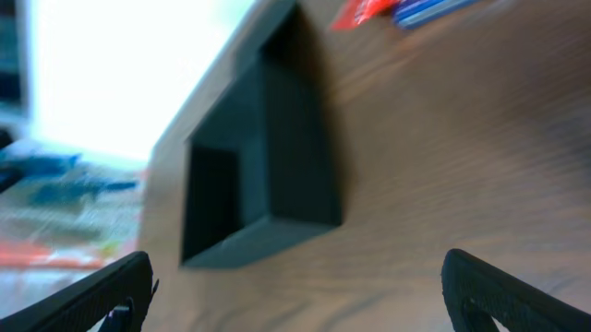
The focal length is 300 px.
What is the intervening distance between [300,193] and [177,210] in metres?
0.468

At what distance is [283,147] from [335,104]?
0.081m

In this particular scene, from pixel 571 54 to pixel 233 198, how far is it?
1.251ft

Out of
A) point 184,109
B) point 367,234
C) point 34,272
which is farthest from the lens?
point 34,272

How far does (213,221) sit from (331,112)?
0.715 ft

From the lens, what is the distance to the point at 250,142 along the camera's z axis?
17.53 inches

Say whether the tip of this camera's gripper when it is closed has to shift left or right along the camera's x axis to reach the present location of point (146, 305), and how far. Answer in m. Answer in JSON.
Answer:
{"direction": "left", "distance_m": 0.046}

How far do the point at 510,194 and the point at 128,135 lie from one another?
1027mm

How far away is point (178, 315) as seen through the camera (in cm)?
53.1

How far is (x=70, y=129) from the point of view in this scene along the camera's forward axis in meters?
0.927

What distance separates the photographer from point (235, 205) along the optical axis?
43.6 cm

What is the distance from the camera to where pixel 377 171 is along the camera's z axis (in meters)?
0.255

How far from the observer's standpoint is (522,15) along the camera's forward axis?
0.190 m

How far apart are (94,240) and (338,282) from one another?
1.255 m

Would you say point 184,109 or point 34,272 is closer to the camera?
point 184,109

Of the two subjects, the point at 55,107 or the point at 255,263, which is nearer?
the point at 255,263

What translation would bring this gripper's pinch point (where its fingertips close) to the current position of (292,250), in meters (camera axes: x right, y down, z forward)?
(0.000, 0.057, 0.226)

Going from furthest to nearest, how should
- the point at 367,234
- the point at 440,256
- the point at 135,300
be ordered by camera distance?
the point at 367,234 > the point at 440,256 > the point at 135,300

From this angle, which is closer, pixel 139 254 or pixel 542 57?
pixel 139 254

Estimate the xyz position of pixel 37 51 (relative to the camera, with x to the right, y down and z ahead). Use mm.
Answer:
(-598, -266, 695)

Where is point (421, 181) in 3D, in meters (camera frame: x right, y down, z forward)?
(0.095, 0.012, 0.221)

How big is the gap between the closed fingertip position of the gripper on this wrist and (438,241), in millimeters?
147

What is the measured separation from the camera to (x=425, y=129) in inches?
8.95

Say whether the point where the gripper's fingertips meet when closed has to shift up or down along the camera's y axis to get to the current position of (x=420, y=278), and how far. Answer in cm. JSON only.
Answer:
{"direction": "down", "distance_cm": 4.4}

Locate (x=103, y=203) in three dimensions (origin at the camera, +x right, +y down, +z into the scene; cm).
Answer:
(-78.3, 16.0, 123.3)

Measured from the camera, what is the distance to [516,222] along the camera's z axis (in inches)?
6.67

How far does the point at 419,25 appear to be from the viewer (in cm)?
25.1
